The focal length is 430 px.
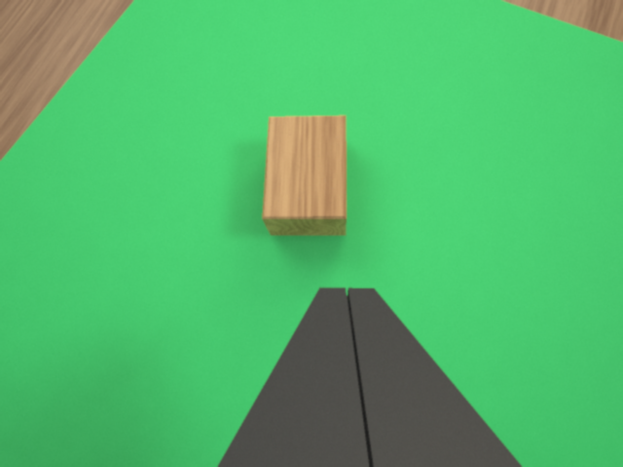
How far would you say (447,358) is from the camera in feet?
0.701

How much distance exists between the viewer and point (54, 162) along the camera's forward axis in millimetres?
265

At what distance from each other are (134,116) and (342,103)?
0.432 feet

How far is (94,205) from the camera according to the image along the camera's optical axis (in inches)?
9.99

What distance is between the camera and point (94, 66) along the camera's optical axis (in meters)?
0.287

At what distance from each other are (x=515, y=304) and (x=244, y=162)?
0.553 ft

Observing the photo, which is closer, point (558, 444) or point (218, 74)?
point (558, 444)

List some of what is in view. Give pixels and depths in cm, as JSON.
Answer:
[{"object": "block", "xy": [306, 176], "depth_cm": 21.9}]

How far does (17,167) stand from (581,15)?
14.57 inches

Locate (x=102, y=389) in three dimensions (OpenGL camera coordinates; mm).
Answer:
(-108, -80, -220)

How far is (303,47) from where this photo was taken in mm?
280

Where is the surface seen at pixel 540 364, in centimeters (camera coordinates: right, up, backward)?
(11.2, -6.4, -21.0)

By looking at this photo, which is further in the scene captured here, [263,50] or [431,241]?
[263,50]

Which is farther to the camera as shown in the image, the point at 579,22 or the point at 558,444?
the point at 579,22

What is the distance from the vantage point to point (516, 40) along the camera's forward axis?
270 mm

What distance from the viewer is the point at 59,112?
0.908 feet

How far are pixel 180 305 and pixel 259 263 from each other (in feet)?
0.157

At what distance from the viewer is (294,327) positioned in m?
0.224
